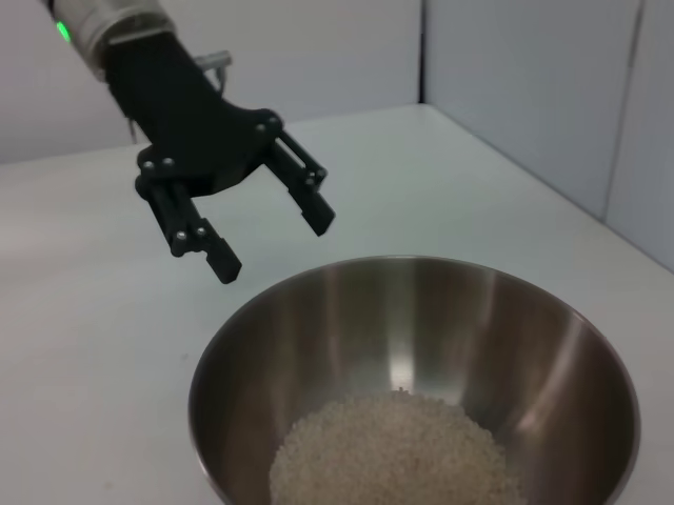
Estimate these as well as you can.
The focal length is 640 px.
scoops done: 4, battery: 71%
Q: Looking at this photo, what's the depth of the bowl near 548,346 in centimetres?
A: About 36.9 centimetres
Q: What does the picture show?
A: It shows a black robot gripper near a metal bowl of pale grains on a white surface.
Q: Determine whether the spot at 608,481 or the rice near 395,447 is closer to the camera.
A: The spot at 608,481
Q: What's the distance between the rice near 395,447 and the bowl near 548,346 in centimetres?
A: About 11.0 centimetres
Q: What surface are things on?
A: The bowl rests on a plain white surface.
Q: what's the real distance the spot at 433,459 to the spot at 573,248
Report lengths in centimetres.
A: About 28.2 centimetres
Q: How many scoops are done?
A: 4 scoops are done.
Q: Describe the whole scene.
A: A shiny metal bowl holding a mound of pale, rice-like grains sits on a white surface. A black two-fingered robot gripper hangs above and to the left of it, with a small green light visible on the arm. Plain pale walls or panels stand behind.
